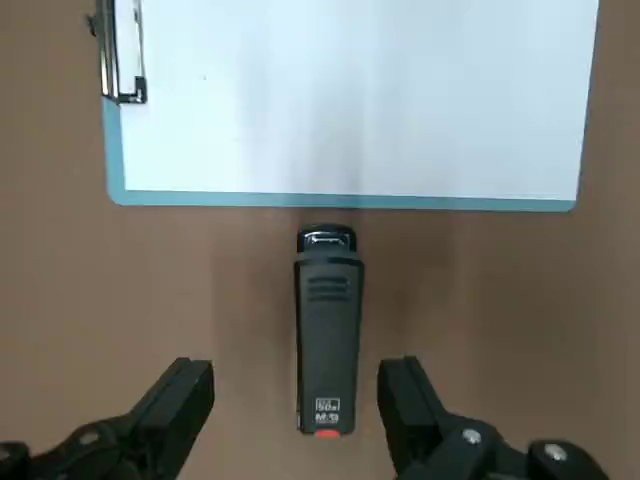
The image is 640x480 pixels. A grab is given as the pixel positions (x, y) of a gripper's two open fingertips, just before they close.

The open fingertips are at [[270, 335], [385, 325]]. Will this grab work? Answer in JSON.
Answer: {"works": true}

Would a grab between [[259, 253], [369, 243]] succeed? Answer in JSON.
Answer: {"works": false, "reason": "off_balance"}

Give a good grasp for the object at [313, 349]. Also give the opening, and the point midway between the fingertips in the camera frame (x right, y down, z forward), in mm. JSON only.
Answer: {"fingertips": [[279, 335], [374, 336]], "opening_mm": 55, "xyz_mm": [2, 54, 225]}

